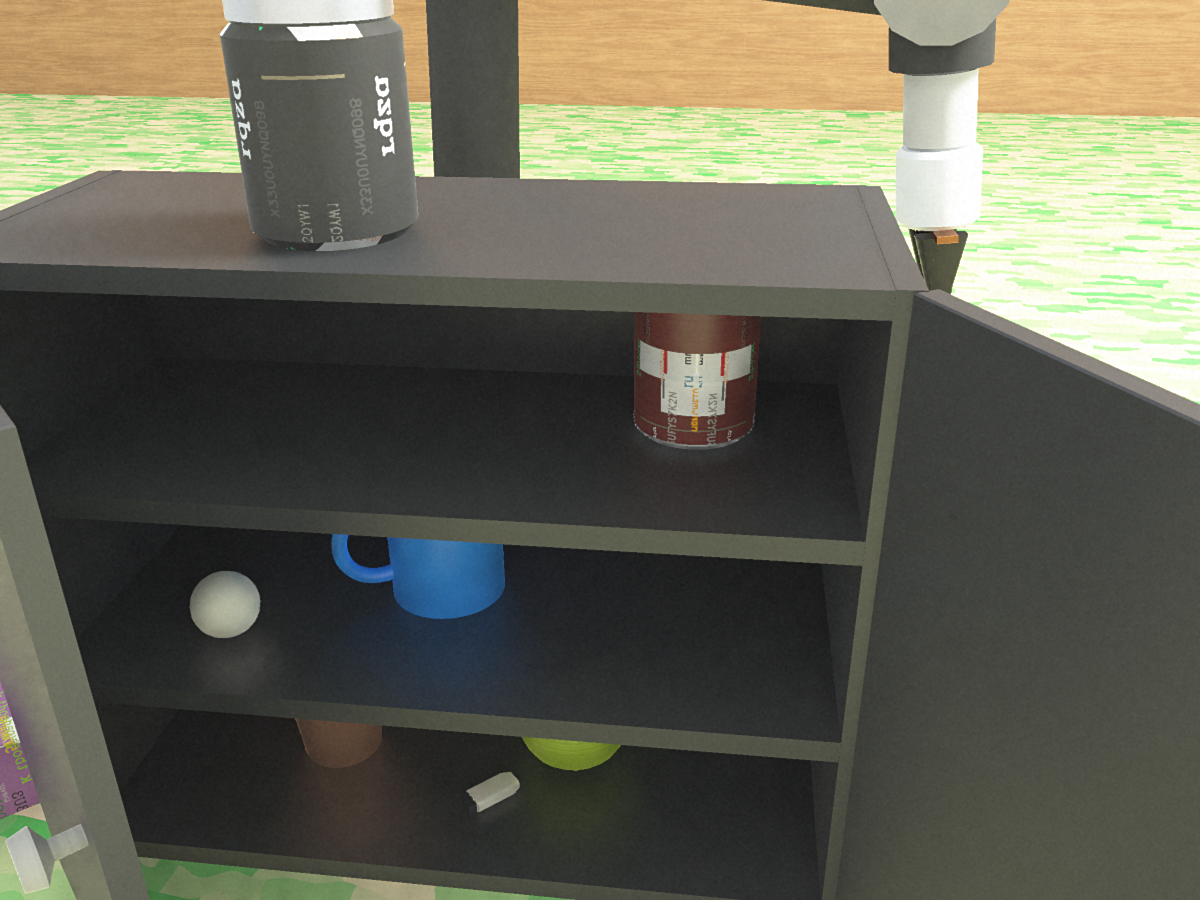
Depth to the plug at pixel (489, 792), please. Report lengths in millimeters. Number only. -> 735
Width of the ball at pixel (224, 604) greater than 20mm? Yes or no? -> Yes.
